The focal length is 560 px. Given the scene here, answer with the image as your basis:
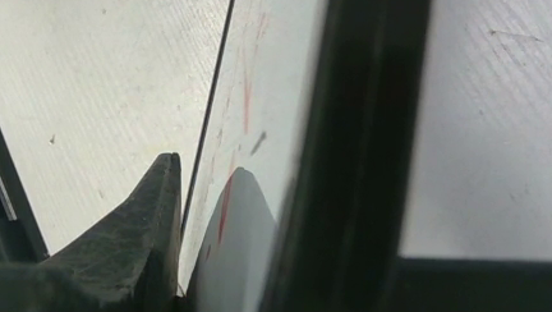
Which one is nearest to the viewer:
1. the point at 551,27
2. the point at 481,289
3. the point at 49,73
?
the point at 481,289

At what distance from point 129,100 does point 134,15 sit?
51mm

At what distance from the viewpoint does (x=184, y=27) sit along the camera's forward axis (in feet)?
1.024

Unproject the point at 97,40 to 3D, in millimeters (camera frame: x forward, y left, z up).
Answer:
(332, 111, 72)

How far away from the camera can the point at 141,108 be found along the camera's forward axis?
32.5 centimetres

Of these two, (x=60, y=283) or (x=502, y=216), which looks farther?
(x=502, y=216)

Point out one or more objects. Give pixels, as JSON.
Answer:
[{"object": "board", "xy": [271, 44]}]

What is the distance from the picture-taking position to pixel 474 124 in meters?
0.269

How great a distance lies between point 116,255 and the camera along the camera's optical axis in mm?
84

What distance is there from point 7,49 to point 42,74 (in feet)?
0.121

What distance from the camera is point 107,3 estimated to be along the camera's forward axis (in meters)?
0.327

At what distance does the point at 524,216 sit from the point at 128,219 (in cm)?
21.5

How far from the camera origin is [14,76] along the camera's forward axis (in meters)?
0.355

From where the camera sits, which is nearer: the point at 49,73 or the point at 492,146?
the point at 492,146

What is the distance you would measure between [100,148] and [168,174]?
0.220 meters

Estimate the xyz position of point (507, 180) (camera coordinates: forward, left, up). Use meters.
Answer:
(0.267, -0.104, -0.010)

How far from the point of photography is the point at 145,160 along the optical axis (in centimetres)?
32.6

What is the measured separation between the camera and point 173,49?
1.035 ft
